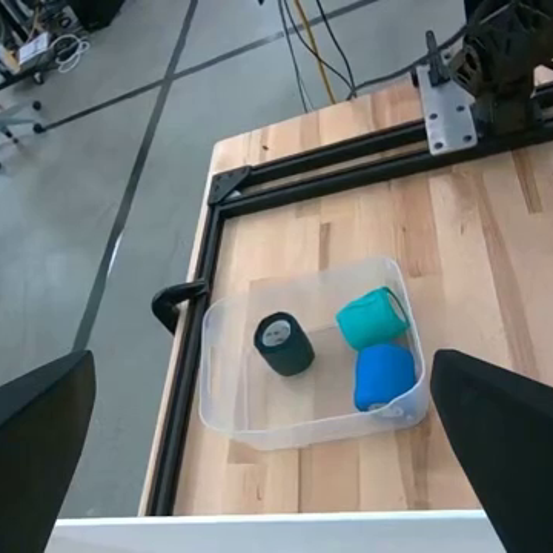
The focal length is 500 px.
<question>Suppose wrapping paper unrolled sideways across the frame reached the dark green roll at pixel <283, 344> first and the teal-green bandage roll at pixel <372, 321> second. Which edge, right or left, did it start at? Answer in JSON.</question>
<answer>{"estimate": "left"}</answer>
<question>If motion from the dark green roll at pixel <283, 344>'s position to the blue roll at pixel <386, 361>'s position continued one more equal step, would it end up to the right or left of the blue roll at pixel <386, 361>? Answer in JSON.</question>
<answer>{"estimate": "right"}</answer>
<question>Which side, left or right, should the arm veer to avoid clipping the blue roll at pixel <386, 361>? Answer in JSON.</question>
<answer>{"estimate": "left"}</answer>
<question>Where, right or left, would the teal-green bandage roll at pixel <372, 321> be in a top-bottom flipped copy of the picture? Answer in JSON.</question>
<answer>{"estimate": "right"}</answer>
